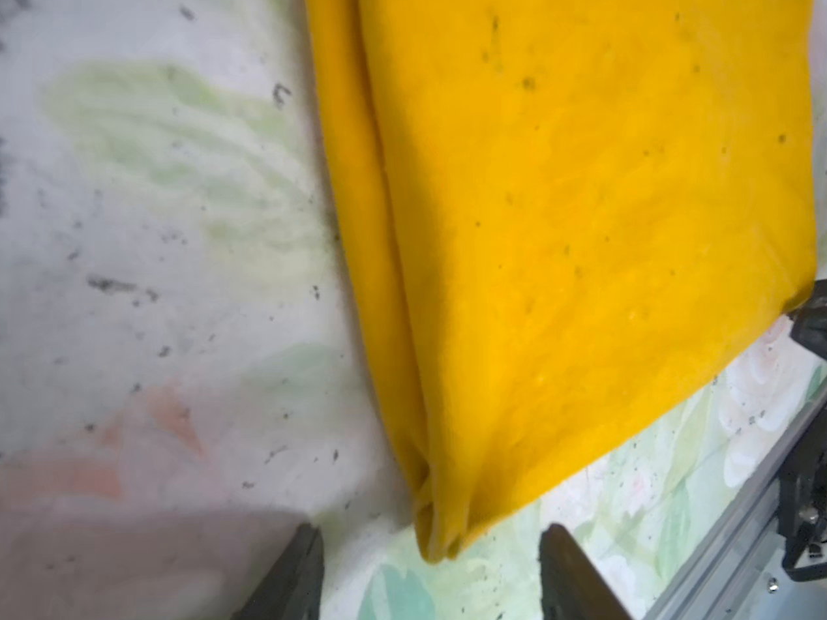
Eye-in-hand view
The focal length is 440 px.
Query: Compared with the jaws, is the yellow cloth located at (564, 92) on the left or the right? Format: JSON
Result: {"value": "right"}
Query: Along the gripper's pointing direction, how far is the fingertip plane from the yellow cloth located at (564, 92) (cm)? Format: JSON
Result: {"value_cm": 5.6}
